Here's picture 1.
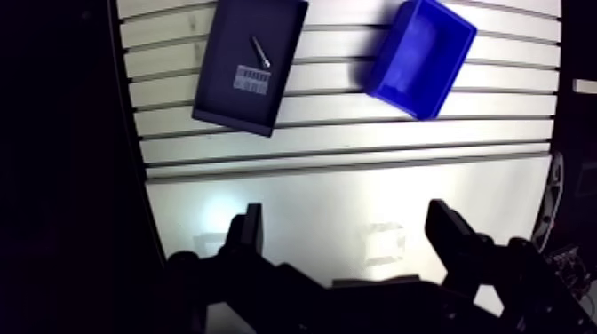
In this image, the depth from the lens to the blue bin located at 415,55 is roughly 490 millimeters.
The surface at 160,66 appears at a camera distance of 491 millimeters.
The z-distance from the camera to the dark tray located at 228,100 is 510 millimeters.
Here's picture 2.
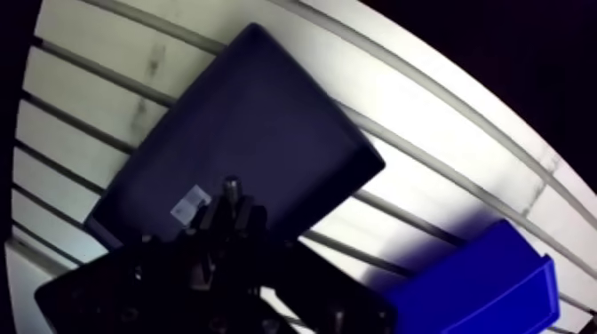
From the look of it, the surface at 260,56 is 215 millimeters from the camera.
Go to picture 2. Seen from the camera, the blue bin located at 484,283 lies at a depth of 236 millimeters.
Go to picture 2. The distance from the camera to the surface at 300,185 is 252 millimeters.
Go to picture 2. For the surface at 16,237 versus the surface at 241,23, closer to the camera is the surface at 241,23.
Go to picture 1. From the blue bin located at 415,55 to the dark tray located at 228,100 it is 303 millimeters.
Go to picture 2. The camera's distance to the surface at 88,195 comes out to 262 millimeters.
